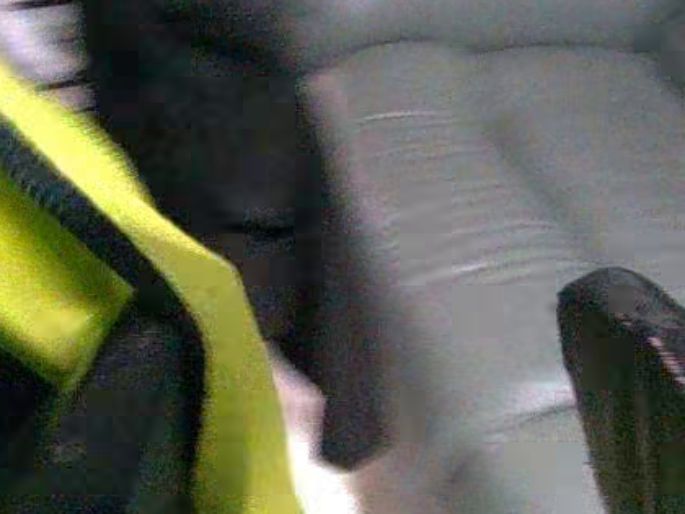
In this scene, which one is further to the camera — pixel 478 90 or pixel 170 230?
pixel 478 90

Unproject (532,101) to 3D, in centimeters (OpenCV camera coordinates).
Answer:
(22.8, -18.8, 79.1)

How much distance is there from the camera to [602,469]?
86 mm

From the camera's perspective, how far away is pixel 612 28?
880 millimetres

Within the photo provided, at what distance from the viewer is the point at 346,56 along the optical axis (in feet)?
2.648

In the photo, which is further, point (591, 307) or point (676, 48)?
point (676, 48)

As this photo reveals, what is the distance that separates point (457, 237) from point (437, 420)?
0.589 feet

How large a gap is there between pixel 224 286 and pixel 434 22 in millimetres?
811

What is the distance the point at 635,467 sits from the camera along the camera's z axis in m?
0.076

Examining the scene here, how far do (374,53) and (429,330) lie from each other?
406 mm

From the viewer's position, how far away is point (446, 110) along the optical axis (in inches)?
30.84

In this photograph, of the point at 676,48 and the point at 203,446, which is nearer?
the point at 203,446

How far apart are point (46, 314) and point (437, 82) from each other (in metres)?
0.769

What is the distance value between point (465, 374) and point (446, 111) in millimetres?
371

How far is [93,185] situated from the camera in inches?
3.01

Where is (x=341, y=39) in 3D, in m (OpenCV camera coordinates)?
(-0.002, -0.270, 0.812)

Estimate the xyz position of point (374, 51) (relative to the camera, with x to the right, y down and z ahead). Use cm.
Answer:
(3.8, -25.5, 81.0)

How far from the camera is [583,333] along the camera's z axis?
0.092 metres

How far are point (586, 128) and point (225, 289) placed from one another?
30.14 inches

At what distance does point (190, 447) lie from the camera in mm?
81

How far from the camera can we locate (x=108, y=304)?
8.4cm
